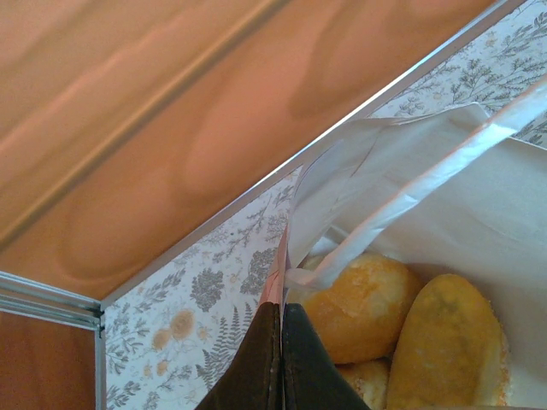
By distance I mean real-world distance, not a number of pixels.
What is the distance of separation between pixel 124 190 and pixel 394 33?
1.416ft

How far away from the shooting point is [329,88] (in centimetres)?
47.2

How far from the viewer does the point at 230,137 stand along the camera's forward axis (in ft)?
1.549

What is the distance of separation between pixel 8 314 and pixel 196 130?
397mm

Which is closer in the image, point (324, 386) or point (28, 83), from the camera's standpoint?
point (324, 386)

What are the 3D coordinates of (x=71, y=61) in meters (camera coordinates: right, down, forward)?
(-0.210, -0.148, 0.342)

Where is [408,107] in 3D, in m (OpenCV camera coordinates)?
(0.178, -0.128, 0.437)

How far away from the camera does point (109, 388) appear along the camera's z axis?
0.464 meters

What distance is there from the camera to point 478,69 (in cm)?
41.1

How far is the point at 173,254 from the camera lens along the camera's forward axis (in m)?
0.544

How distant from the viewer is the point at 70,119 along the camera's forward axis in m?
0.380

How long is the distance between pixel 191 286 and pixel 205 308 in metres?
0.048

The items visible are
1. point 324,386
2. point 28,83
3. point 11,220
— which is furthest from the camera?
point 11,220

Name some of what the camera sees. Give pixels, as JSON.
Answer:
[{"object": "paper bag", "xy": [466, 205]}]

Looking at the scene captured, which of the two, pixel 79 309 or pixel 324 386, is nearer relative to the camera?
pixel 324 386

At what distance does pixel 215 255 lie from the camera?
484 mm

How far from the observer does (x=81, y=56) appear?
343mm

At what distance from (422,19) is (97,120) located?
17.42 inches
